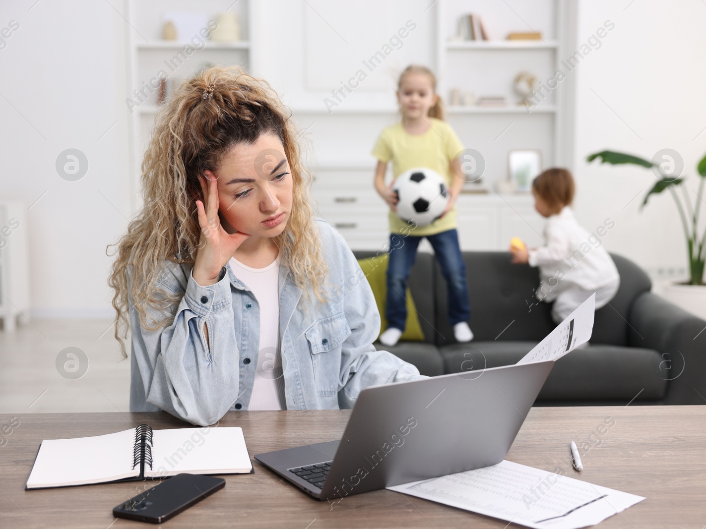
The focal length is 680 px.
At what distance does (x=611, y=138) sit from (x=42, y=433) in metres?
4.51

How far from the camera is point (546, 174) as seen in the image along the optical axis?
2958 millimetres

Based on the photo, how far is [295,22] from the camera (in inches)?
197

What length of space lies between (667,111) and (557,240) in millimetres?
2518

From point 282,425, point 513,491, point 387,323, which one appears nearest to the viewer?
point 513,491

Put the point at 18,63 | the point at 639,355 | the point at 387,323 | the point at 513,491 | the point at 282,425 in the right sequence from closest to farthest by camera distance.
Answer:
1. the point at 513,491
2. the point at 282,425
3. the point at 639,355
4. the point at 387,323
5. the point at 18,63

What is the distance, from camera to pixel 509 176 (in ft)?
16.9

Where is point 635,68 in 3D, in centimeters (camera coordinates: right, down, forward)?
(196, -137, 467)

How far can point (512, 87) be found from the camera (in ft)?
16.8

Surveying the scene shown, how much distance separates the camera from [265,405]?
131 cm

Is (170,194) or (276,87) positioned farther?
(276,87)

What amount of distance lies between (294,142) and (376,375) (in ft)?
1.57

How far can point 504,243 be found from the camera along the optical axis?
4826 mm

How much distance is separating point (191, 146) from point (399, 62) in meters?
4.06

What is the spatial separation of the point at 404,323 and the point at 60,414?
1.86 meters

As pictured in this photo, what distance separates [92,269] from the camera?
480cm

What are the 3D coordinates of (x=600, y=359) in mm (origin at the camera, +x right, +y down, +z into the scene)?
(896, 343, 2433)

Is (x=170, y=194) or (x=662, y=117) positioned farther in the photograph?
(x=662, y=117)

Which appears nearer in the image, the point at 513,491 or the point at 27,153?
the point at 513,491

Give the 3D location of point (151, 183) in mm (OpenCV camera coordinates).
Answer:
(-373, -151, 1268)

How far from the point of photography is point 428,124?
3.25m

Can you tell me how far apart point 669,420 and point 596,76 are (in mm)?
4129

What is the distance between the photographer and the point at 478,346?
106 inches
